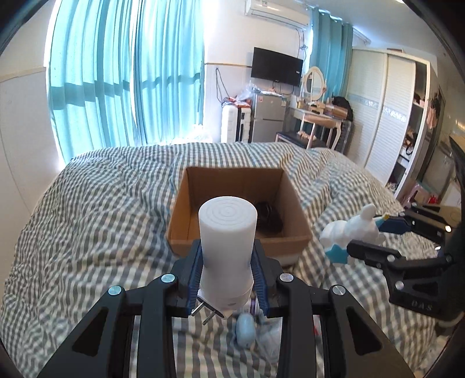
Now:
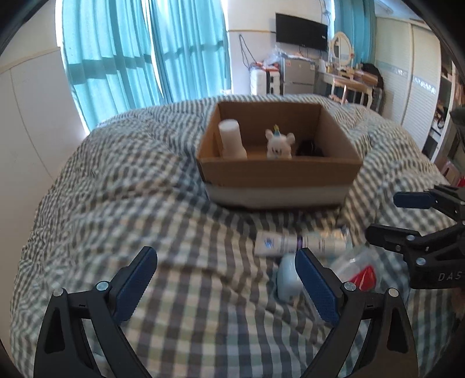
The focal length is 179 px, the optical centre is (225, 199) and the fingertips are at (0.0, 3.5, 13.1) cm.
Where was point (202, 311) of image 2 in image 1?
[181, 359]
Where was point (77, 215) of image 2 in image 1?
[65, 273]
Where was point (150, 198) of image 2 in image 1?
[130, 267]
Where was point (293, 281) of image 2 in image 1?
[248, 333]
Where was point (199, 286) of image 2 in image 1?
[177, 342]
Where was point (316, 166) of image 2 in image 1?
[267, 246]
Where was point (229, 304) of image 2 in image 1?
[199, 353]
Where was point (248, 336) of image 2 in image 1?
[215, 373]
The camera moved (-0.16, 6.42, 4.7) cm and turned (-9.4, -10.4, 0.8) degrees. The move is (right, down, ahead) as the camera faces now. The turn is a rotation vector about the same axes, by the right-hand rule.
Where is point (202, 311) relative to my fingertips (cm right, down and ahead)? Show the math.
In image 1: (181, 359)
Lens distortion: too large to triangulate
Depth ≈ 12.2 cm
Right of the camera ≈ -1.9 cm
Down from the camera ≈ 9.0 cm
From the fingertips = (right, down, depth) − fingertips = (-1.9, 9.0, 12.2) − (0.0, 3.5, 13.1) = (-1.9, 5.5, -0.9) cm
Between the fingers? no
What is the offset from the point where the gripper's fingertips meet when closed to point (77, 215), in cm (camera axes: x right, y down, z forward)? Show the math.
In image 1: (65, 273)
Lens distortion: too large to triangulate
Depth ≈ 20.2 cm
Right of the camera ≈ -22.5 cm
Down from the camera ≈ 2.5 cm
From the fingertips = (right, down, depth) − fingertips = (-22.5, 2.5, 20.2) − (0.0, 3.5, 13.1) = (-22.5, -1.0, 7.1) cm
Between the fingers? no
